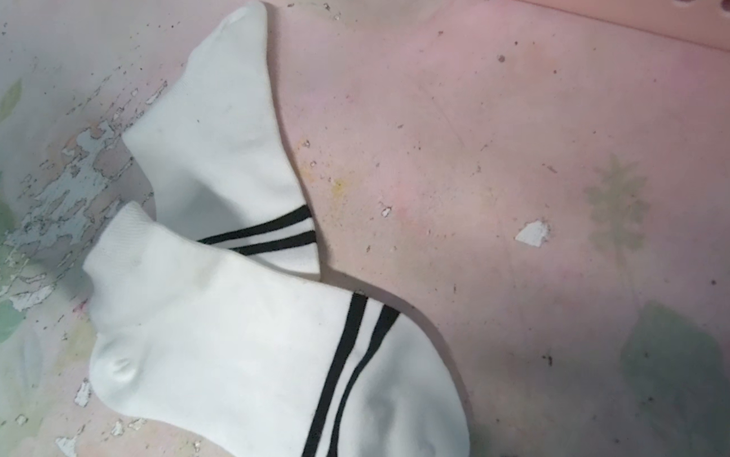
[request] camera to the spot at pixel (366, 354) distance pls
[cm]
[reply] I'd estimate 15.3 cm.
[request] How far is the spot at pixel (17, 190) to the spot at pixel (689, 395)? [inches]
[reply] 13.7 in or so.
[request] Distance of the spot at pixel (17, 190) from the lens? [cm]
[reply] Close to 23.4 cm.
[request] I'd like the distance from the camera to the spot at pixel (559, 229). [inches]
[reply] Somewhere near 5.8 in.
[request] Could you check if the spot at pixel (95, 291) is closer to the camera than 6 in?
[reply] Nope
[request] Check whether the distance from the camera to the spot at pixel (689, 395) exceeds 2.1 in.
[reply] Yep
